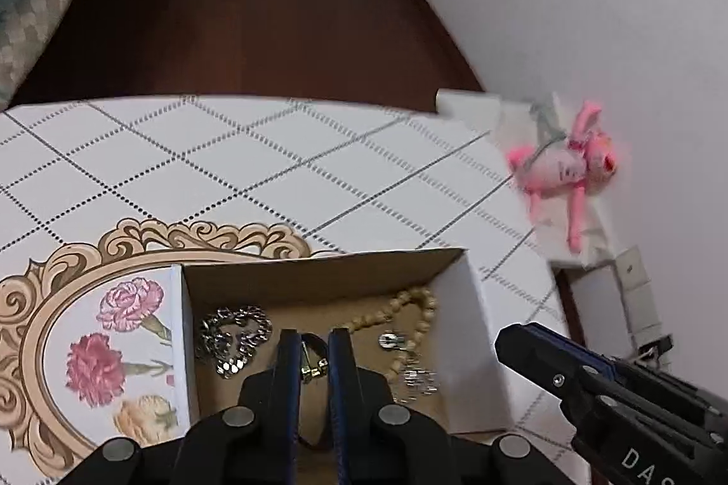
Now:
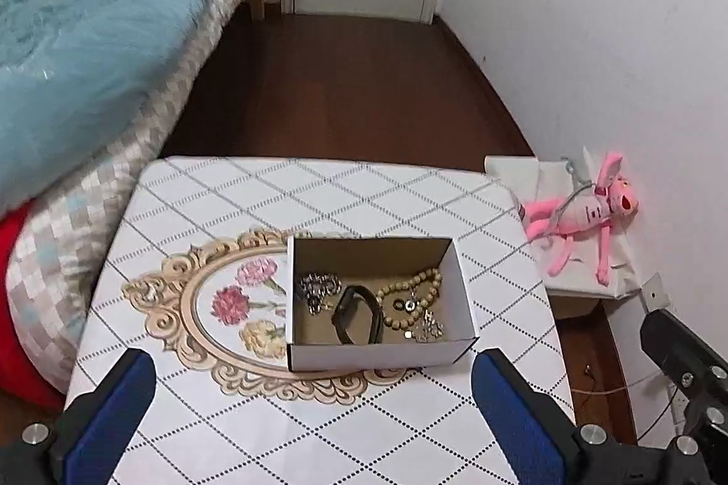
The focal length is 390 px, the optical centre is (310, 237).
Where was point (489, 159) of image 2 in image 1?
[440, 96]
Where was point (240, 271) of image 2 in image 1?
[105, 304]
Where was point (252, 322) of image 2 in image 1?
[132, 400]
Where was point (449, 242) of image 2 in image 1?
[456, 254]
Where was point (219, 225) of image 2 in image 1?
[72, 220]
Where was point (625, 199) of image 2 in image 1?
[608, 159]
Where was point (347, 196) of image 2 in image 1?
[275, 157]
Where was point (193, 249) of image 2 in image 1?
[33, 265]
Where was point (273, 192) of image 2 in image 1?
[157, 154]
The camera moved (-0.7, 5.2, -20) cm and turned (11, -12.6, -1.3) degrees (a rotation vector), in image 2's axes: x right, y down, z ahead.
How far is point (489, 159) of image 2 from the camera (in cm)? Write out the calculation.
Same point in image 1: (440, 96)
Lens distortion: too large to triangulate
Estimated depth ≈ 97.9 cm
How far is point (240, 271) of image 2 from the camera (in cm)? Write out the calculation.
Same point in image 1: (105, 304)
Lens distortion: too large to triangulate
Estimated depth ≈ 45.2 cm
